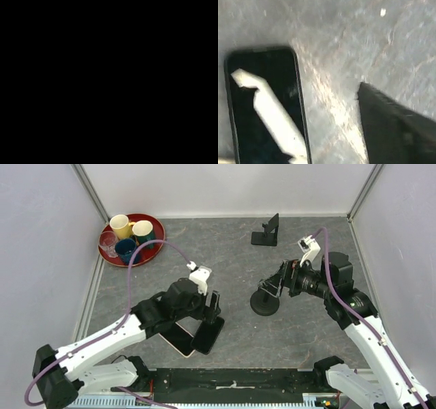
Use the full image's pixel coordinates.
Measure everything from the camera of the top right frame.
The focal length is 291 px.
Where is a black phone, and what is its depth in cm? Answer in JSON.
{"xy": [267, 125], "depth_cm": 29.0}
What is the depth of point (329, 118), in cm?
31.7
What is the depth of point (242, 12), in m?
0.305
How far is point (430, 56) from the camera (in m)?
0.343
